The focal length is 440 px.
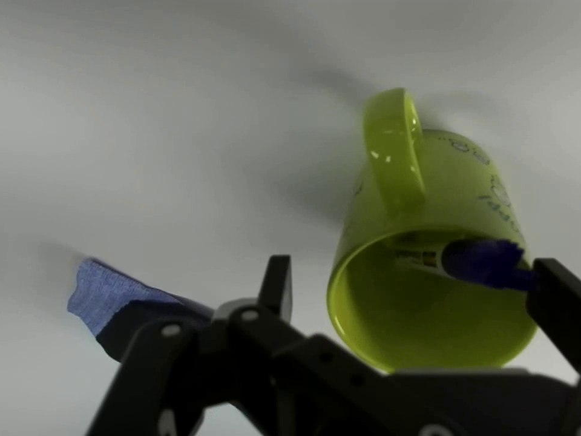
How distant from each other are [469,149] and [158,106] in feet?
0.583

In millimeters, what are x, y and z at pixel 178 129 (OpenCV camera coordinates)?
(-67, -53, 275)

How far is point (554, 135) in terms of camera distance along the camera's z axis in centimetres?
22.4

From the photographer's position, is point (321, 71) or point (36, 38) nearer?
point (321, 71)

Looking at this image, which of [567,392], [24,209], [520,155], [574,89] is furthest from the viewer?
[24,209]

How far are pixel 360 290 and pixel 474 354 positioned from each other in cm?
6.2

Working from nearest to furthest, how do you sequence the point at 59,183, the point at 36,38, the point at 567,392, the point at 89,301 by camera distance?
the point at 567,392
the point at 36,38
the point at 59,183
the point at 89,301

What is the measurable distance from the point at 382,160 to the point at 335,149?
0.093 m

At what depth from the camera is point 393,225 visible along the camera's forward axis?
6.68 inches

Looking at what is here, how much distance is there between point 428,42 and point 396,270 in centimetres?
12.7

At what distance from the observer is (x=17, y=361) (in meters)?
0.471

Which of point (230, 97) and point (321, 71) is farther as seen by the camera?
point (230, 97)

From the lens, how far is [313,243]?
30.0cm

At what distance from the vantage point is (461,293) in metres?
0.226

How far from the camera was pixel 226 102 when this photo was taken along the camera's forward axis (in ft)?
0.846

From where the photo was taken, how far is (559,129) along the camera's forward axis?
0.221 m

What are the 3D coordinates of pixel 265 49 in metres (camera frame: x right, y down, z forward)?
(-0.013, -0.088, 0.235)

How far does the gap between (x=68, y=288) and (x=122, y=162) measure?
0.492 feet

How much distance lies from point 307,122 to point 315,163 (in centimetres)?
2.6

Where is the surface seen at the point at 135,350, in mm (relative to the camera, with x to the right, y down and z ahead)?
(-35, 30, 103)

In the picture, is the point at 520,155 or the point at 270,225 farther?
the point at 270,225

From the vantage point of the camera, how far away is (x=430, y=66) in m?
0.220

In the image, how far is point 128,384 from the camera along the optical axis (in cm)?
9.3
